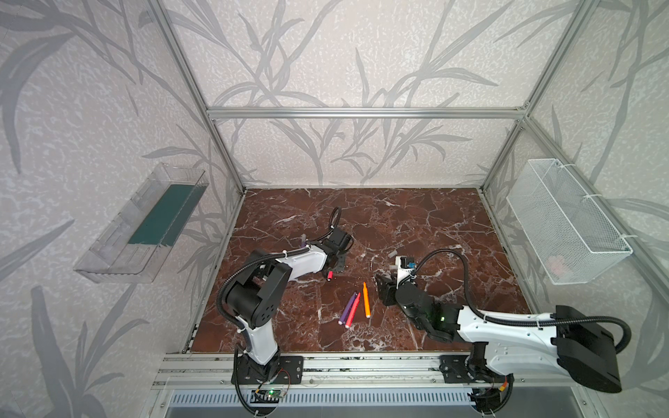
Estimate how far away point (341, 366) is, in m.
0.766
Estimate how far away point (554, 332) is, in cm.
44.8
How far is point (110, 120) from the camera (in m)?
0.604
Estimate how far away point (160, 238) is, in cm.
60.2
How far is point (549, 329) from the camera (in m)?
0.455
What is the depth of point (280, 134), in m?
1.056
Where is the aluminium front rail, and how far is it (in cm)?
(320, 370), 76.5 cm
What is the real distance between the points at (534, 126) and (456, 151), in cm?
28.9
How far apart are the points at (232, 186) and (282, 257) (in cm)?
81.7
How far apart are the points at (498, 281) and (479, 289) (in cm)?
8.5
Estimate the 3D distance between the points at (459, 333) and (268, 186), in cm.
102.6
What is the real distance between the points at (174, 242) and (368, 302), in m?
0.604
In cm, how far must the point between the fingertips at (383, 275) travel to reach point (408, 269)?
13.3
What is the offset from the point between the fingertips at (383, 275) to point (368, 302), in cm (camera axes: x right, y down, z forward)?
-4.3, 11.0, 6.5
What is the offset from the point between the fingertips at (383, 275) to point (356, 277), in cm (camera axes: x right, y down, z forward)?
-8.5, 4.2, 13.3
